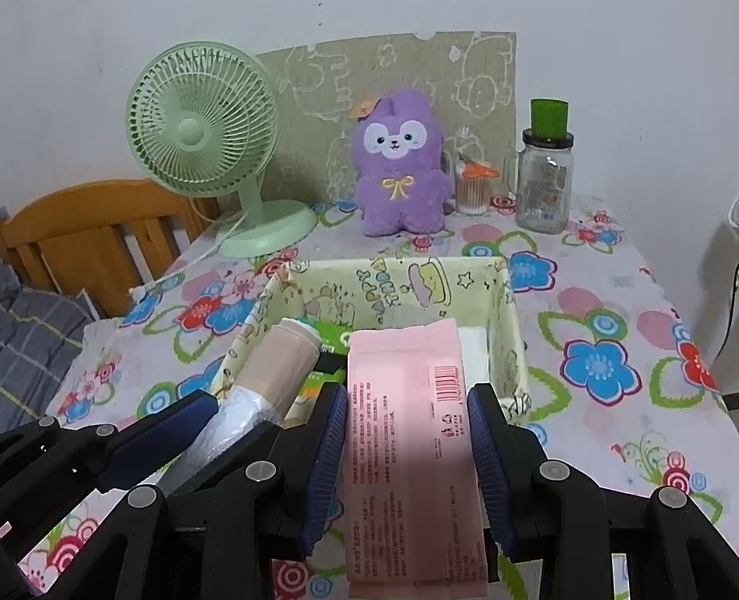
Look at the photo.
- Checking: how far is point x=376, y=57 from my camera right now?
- 0.547 meters
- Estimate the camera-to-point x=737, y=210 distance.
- 0.458 meters
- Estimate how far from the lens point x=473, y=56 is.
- 0.519 meters
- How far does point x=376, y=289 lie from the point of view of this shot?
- 0.347 meters
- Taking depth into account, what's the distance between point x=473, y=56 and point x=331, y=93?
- 0.236 meters
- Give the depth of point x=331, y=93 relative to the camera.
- 0.595 meters
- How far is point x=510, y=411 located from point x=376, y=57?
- 0.564 meters
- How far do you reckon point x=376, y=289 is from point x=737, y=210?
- 0.648 meters
